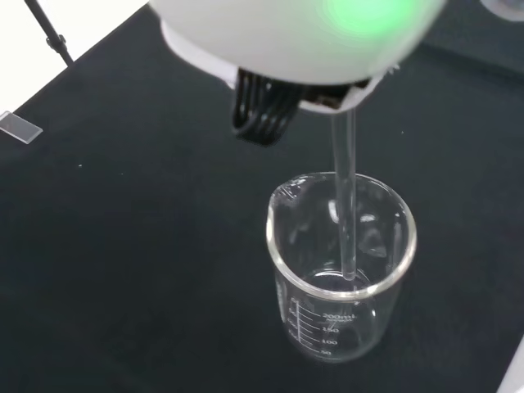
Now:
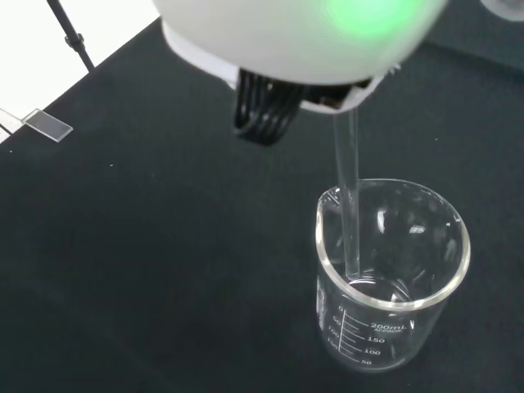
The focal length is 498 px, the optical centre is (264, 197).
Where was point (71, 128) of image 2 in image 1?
[41, 130]
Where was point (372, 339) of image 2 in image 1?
[326, 329]
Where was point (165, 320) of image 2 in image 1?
[132, 318]
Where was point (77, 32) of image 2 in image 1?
[58, 33]
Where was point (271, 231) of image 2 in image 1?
[238, 226]
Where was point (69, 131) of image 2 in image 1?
[38, 132]
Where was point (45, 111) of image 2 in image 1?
[15, 114]
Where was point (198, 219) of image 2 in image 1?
[166, 216]
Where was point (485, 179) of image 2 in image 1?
[448, 169]
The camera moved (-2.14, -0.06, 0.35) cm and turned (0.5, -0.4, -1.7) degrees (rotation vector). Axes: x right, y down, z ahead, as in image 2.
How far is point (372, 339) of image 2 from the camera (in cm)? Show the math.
Same point in image 1: (326, 329)
Lens distortion: small
Without the rotation = (326, 329) rotated by (-0.5, 0.4, 1.7) degrees = (326, 336)
Parallax in x = 326 - 372 = -46 px
Pixels from centre = 326 - 264 = 62 px
Depth = (focal length * move right - pixels from centre * move ahead) / parallax = (498 * (-2.14) - 62 * 0.35) / (-46) = (-1065.72 - 21.7) / (-46) = -1087.42 / (-46) = 23.6 cm
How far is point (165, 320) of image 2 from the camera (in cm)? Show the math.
Same point in image 1: (132, 318)
Lens distortion: small
Without the rotation = (132, 318) rotated by (-0.5, 0.4, 1.7) degrees = (132, 318)
Parallax in x = 132 - 165 = -33 px
Pixels from centre = 132 - 264 = -132 px
Depth = (focal length * move right - pixels from centre * move ahead) / parallax = (498 * (-2.14) - (-132) * 0.35) / (-33) = (-1065.72 - (-46.2)) / (-33) = -1019.52 / (-33) = 30.9 cm
